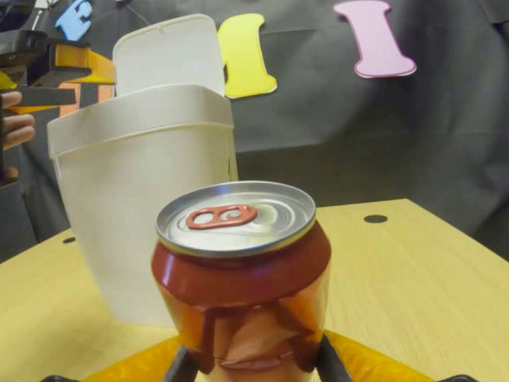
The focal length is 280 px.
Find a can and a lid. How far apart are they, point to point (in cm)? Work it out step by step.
Can: pixel (240, 264), depth ~ 7.7 cm
Lid: pixel (240, 219), depth ~ 8.9 cm
Difference in the image plane ~ 1.4 cm
Depth difference = 8.9 - 7.7 = 1.2 cm
Straight-line distance = sqrt(difference in the image plane**2 + depth difference**2) = sqrt(1.4**2 + 1.2**2) = 1.8 cm
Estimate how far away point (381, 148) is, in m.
0.64
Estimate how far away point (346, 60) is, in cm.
57.3
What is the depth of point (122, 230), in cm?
26.8
